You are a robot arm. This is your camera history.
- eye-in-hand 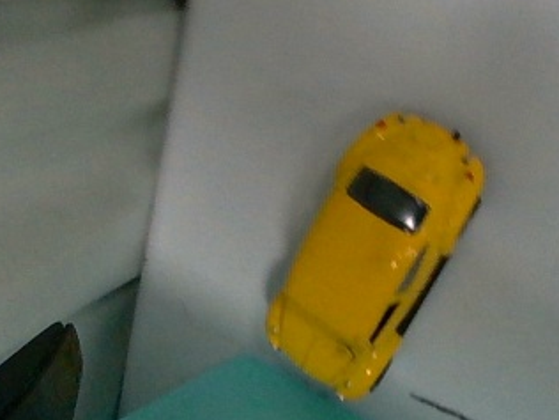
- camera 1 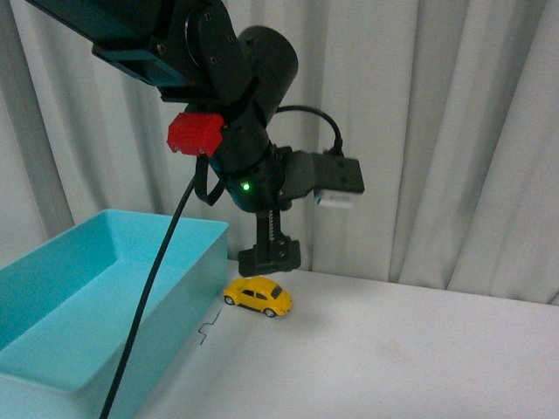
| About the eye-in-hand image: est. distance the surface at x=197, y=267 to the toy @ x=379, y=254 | 10.8 centimeters |
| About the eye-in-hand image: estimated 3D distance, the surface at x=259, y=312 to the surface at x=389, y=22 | 12.6 centimeters |
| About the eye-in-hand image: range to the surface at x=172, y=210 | 30.0 centimeters |
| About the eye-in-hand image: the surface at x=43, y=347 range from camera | 8.9 centimeters |
